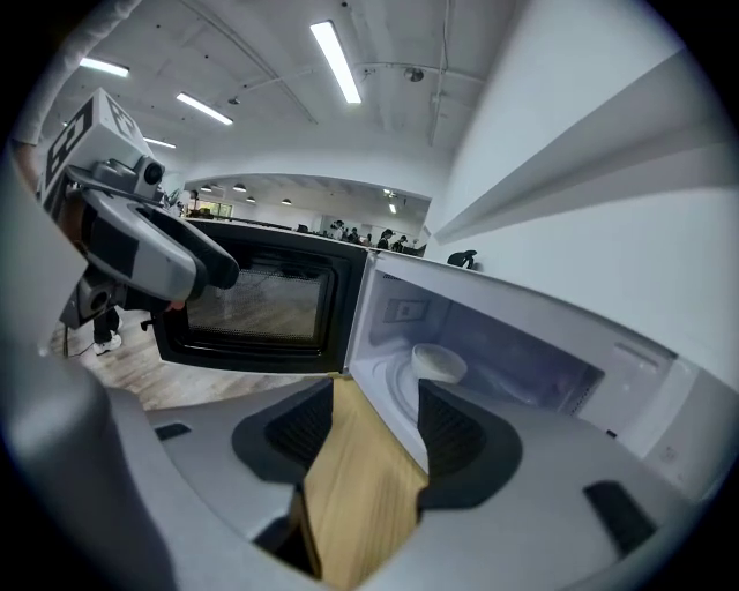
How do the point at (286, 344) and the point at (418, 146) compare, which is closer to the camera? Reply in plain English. The point at (286, 344) is the nearer one.
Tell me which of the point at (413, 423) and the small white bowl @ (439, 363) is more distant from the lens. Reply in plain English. the small white bowl @ (439, 363)
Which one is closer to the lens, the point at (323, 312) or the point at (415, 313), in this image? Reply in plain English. The point at (323, 312) is closer to the camera.
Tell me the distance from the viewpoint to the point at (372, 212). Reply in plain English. I'd estimate 395.9 centimeters.
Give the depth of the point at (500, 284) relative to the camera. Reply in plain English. That's 12.0 centimeters.
